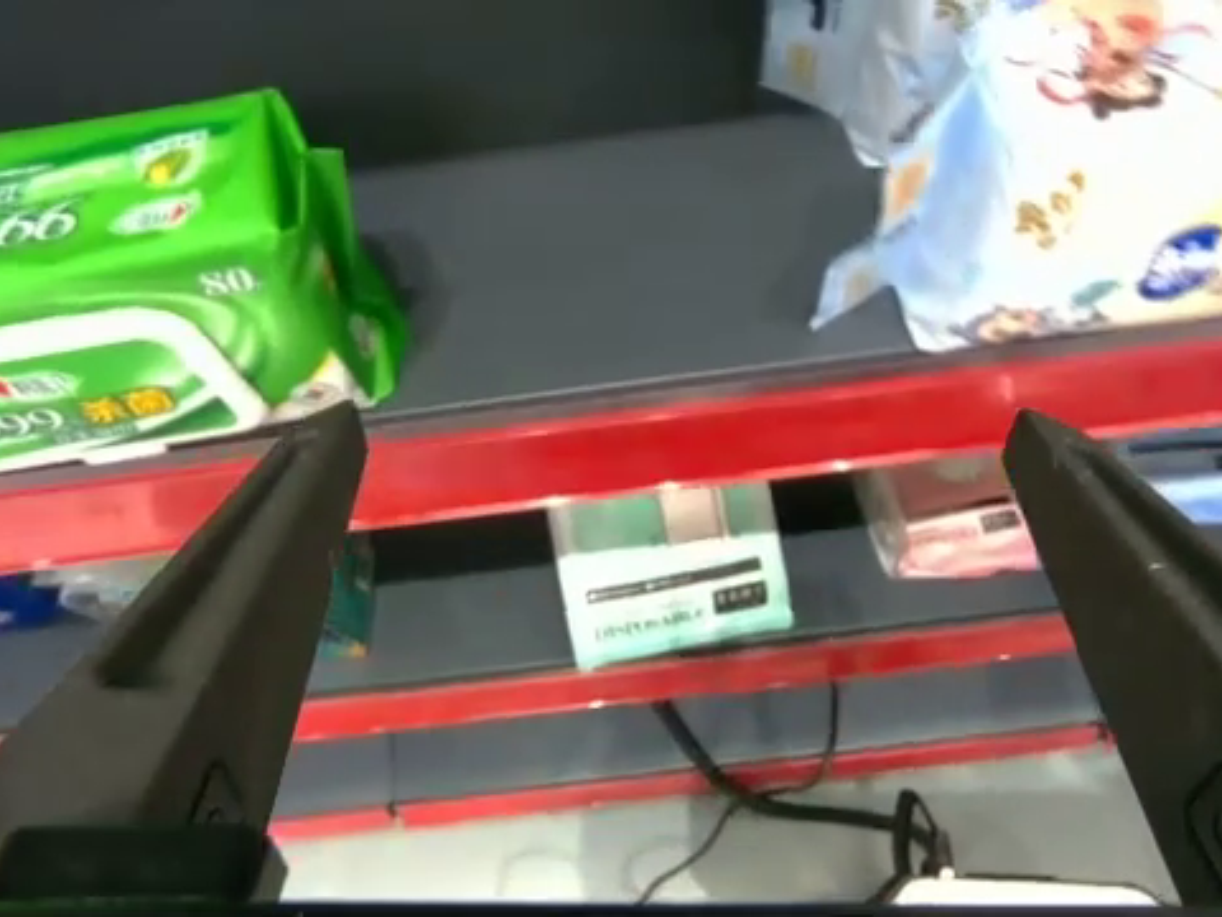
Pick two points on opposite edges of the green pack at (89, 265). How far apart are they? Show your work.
True span ≈ 10.7 cm
Edges: (67, 125), (121, 456)
Span in the image = √((121 - 67)² + (456 - 125)²) = 335 px
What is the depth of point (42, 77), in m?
0.427
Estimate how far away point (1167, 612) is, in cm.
8.9
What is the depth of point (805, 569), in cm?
69.1
